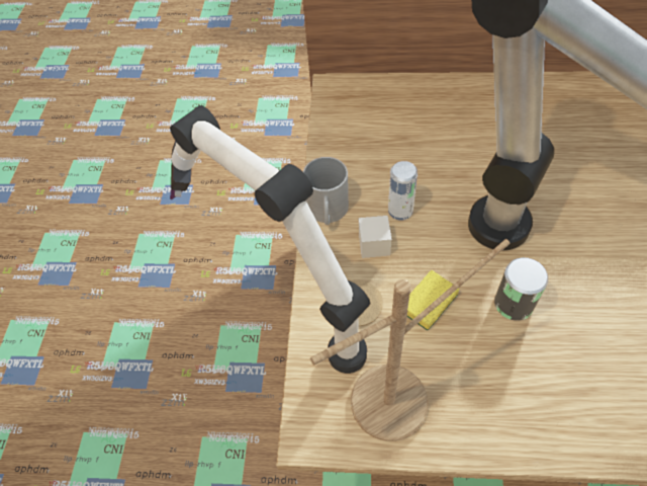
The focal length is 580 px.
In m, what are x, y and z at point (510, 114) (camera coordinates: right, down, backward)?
(0.300, -0.205, -0.931)

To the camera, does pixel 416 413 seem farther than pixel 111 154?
No

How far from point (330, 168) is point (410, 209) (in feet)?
0.623

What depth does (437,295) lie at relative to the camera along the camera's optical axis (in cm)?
109.7

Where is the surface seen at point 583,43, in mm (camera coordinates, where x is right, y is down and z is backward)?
(361, -277, -803)

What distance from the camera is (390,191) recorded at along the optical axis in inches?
46.16

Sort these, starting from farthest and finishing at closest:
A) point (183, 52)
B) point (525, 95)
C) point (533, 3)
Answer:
1. point (183, 52)
2. point (525, 95)
3. point (533, 3)

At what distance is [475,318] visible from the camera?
109.3 cm

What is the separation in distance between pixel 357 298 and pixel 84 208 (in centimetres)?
168.8

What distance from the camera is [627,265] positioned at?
1.139 m

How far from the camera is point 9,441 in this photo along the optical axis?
1.747m

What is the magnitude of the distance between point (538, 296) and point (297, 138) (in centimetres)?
155.3

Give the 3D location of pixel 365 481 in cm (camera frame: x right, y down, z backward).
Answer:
(11.8, 67.0, -163.0)

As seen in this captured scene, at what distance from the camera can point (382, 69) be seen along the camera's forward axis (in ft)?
4.873

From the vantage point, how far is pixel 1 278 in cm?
208.0

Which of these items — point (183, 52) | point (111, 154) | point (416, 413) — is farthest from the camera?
point (183, 52)

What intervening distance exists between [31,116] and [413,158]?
1965 millimetres

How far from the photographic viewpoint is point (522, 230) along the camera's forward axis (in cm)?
115.7

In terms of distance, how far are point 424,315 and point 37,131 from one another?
7.449 ft

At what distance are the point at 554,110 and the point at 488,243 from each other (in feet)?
1.464

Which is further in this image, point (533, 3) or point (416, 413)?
point (416, 413)

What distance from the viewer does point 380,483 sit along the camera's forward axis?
1.625 metres

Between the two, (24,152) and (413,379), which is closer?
(413,379)
